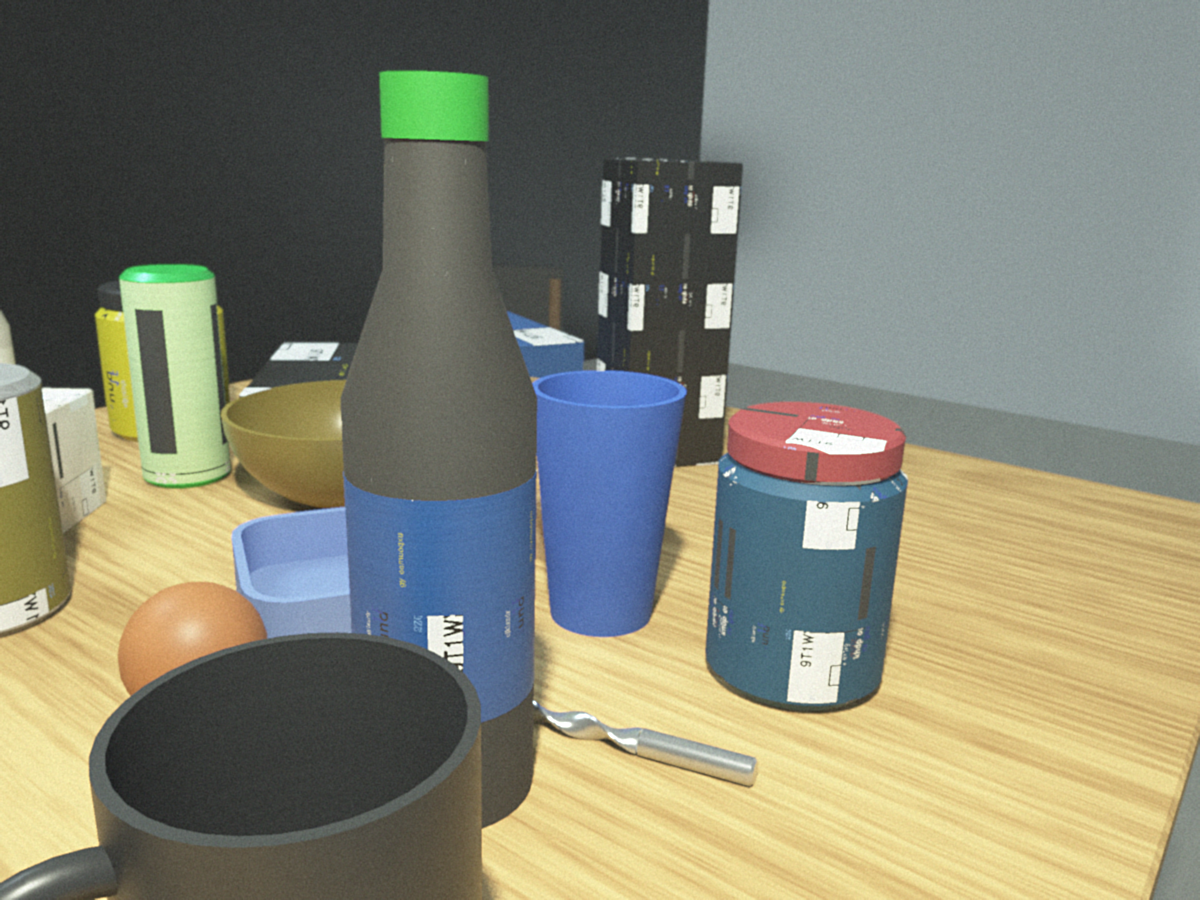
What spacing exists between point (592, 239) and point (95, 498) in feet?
15.762

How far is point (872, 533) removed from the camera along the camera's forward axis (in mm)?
366

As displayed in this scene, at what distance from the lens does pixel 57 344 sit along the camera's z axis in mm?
3452

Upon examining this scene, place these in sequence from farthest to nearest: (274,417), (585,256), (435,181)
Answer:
(585,256), (274,417), (435,181)

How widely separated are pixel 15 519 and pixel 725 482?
30.3 cm

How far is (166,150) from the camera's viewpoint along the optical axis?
3.565 m

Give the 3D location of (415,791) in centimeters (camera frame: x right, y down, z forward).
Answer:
(-3.6, 6.7, 19.1)

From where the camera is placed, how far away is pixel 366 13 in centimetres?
400.1

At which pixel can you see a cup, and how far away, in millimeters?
[605, 493], 416 millimeters

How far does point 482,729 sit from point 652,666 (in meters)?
0.129

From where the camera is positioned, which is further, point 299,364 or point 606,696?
point 299,364

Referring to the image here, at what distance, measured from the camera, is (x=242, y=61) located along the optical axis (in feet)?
12.097

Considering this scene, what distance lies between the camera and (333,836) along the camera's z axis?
0.179 metres

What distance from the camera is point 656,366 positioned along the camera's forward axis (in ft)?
2.150

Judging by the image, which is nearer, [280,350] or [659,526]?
[659,526]

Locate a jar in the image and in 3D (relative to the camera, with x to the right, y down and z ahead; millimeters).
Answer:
(805, 553), at (77, 39, 364)

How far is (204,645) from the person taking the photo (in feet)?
1.135

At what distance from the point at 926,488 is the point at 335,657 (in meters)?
0.500

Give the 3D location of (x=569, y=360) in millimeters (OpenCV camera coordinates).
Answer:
(-25, -73, 798)
